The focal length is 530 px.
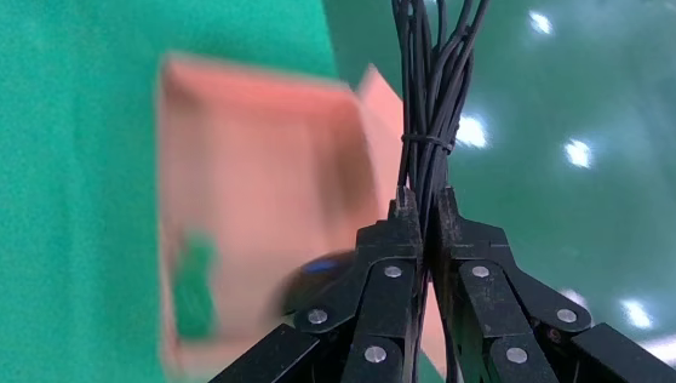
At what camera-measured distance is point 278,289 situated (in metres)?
0.42

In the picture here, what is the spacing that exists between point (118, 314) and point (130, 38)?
0.22 meters

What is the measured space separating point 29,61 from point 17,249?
13.9 cm

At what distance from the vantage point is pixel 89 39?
1.422 ft

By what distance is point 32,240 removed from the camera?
1.218ft

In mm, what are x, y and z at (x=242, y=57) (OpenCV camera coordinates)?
(-85, -121, 490)

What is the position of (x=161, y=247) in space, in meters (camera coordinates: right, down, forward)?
(-0.127, 0.041, 0.400)

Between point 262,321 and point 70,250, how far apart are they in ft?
0.46

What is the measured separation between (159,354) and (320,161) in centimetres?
20.8

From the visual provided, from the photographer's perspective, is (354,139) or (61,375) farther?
(354,139)

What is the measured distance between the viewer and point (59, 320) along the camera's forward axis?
361mm

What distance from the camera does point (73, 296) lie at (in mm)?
369

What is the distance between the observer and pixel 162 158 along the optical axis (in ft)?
1.39

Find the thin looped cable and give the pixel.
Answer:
(430,81)

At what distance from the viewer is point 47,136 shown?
0.39m

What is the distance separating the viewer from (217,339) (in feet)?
1.27

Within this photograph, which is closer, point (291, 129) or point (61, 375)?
point (61, 375)
